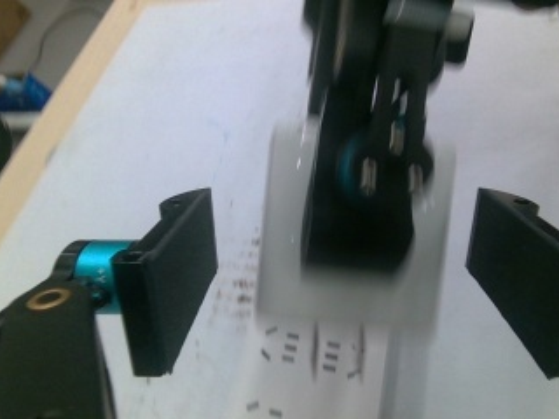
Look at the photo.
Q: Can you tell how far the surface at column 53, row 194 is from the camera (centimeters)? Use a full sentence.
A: The surface at column 53, row 194 has a depth from the camera of 39.3cm.
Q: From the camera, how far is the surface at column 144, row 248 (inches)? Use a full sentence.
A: The surface at column 144, row 248 lies at roughly 3.2in from the camera.
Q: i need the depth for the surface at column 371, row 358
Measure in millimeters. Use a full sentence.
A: The z-distance from the camera to the surface at column 371, row 358 is 209mm.
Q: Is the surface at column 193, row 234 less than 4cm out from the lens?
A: no
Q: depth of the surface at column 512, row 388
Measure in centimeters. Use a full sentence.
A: In camera coordinates, the surface at column 512, row 388 has a depth of 20.4cm.
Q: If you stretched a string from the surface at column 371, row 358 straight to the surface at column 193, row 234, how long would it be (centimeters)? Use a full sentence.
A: distance from the surface at column 371, row 358 to the surface at column 193, row 234 is roughly 15.5cm
